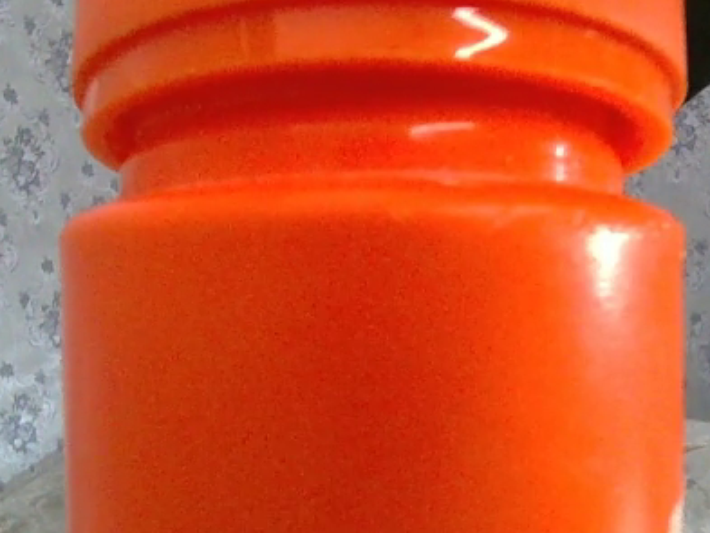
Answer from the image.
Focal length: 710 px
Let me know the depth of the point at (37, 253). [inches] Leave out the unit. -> 21.9
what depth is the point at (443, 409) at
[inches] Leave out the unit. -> 1.7
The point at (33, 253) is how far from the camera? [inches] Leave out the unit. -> 21.7
